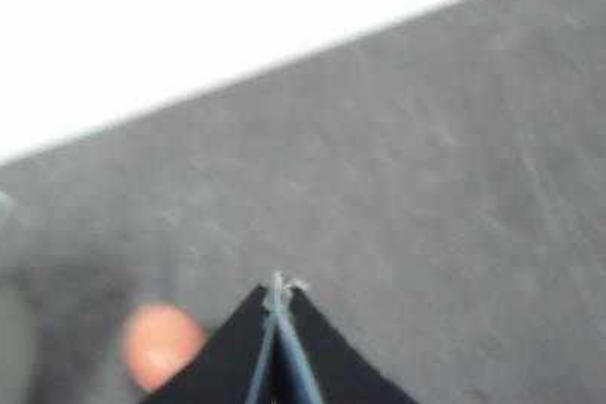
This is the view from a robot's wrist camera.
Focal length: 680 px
[INFO] forward reach from fingertips to the brown egg (metres): 0.190
[INFO] the brown egg L-R distance from jaws (metres; use signs: + is left): +0.064
